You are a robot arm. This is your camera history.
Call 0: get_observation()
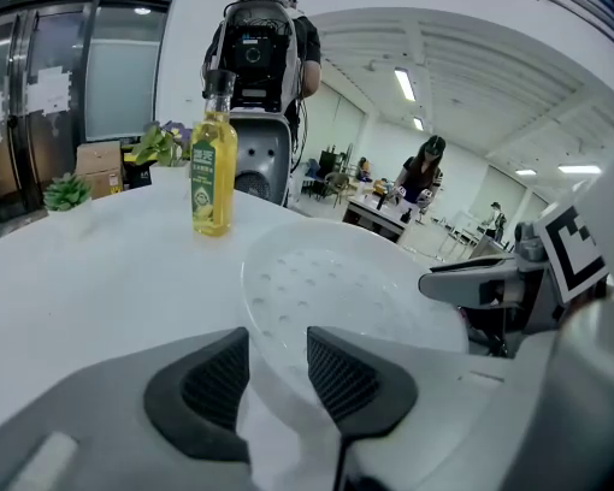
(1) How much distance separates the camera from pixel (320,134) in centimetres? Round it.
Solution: Approximately 386 centimetres.
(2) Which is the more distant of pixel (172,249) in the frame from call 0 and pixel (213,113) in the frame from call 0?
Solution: The more distant is pixel (172,249) in the frame from call 0.
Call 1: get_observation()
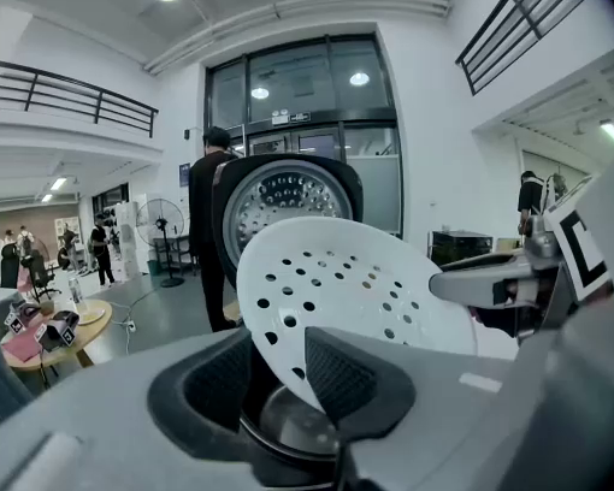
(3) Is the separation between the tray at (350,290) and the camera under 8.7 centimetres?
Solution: no
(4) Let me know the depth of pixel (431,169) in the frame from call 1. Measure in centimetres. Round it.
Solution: 234 centimetres or so.
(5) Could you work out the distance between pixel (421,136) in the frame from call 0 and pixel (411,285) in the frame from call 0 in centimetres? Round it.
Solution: My estimate is 653 centimetres.
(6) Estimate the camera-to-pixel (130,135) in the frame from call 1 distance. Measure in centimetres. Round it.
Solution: 199 centimetres.
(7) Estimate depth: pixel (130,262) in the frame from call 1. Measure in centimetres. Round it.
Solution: Roughly 293 centimetres.
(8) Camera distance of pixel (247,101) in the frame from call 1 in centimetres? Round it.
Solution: That's 270 centimetres.
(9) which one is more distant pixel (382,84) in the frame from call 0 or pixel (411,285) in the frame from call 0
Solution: Pixel (382,84) in the frame from call 0 is further.
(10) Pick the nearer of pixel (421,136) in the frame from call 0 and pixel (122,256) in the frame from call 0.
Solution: The nearer one is pixel (122,256) in the frame from call 0.
